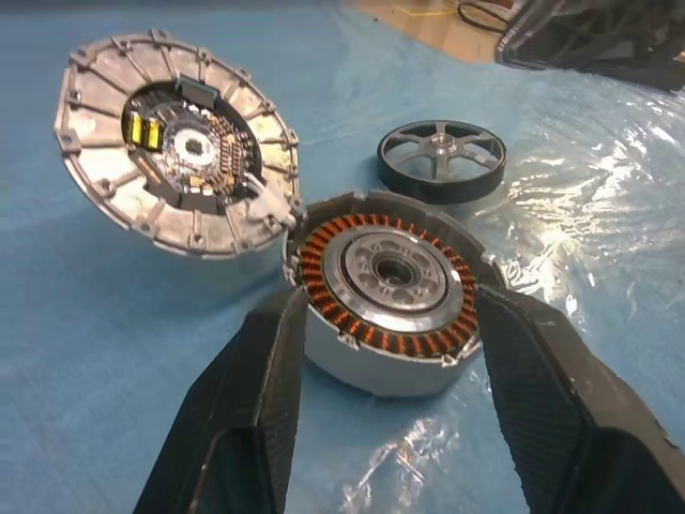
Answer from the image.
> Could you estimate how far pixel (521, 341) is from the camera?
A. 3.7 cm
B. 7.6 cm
B.
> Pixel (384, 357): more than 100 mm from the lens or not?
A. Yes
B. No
A.
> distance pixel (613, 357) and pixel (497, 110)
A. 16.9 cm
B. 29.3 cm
B.
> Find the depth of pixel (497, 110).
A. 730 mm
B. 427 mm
B.
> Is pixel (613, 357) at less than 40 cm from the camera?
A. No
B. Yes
B.
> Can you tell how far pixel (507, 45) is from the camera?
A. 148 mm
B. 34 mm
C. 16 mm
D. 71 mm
A.
